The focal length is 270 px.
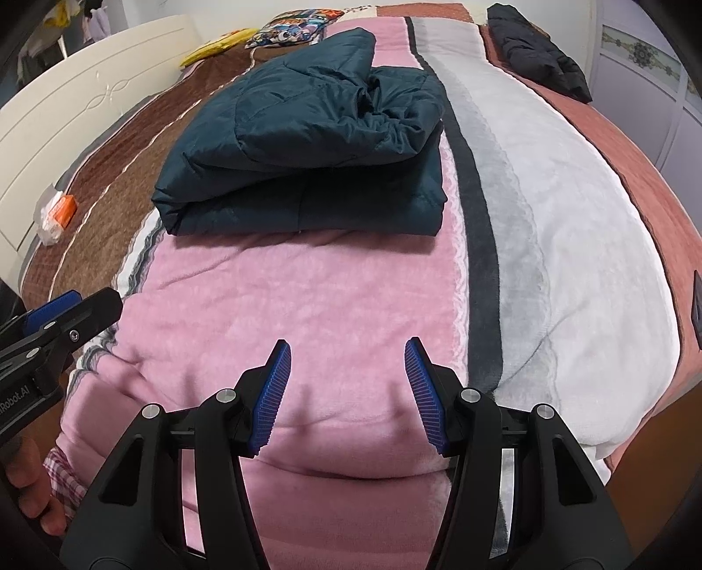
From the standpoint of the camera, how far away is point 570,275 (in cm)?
18.8

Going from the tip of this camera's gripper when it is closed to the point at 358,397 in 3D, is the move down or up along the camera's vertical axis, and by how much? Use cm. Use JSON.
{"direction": "down", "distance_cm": 4.5}

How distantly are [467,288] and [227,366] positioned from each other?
0.678ft

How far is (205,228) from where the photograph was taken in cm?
22.8

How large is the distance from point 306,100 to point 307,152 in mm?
54

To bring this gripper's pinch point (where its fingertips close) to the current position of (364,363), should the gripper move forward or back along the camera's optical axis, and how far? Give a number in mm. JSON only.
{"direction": "forward", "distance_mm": 57}

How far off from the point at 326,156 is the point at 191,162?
4.56 inches

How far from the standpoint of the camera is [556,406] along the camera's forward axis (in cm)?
13.1

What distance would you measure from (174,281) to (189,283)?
29mm

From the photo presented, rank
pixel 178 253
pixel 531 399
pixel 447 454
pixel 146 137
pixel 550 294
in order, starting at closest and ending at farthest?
pixel 447 454 < pixel 531 399 < pixel 550 294 < pixel 178 253 < pixel 146 137

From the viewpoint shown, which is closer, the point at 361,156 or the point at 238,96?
the point at 361,156

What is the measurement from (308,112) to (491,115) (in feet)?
1.27

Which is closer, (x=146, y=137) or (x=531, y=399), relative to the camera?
(x=531, y=399)

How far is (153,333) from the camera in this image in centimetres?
20.6

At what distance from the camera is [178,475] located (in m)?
0.05

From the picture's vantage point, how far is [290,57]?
218 mm

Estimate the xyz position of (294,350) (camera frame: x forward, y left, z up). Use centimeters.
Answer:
(19.6, 3.9, -5.3)

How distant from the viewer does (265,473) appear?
0.523 feet

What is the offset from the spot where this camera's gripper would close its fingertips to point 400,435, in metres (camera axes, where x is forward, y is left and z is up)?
(0.025, -0.036, -0.067)

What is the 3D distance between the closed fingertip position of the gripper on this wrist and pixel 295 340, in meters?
0.08

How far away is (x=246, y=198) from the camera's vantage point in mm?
215

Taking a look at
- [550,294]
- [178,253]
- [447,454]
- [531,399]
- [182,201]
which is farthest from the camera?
[178,253]

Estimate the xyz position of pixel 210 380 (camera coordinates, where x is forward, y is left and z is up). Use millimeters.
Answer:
(187, 111, -81)

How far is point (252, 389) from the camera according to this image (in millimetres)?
83

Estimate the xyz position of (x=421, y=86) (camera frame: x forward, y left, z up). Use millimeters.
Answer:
(234, -85, 219)

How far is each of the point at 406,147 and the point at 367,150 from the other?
26 mm

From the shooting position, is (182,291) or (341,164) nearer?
(341,164)
